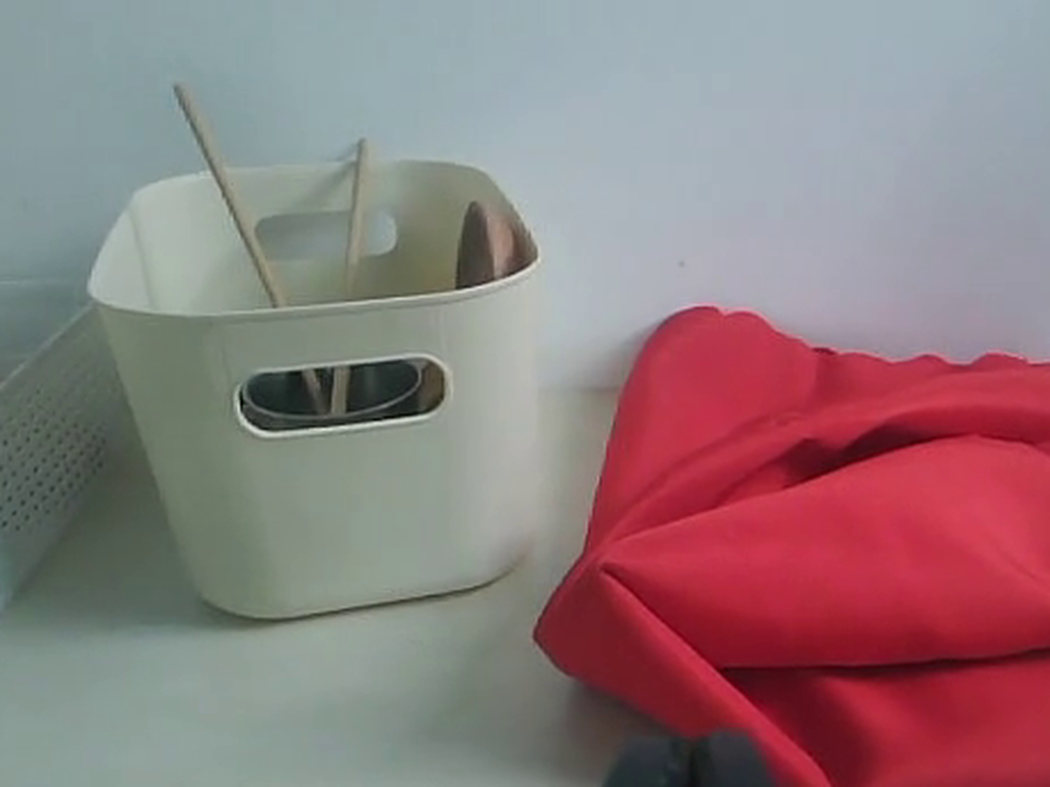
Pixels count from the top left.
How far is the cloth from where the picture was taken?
440 mm
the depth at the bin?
467 mm
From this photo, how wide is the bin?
160 mm
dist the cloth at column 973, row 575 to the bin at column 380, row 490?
242 mm
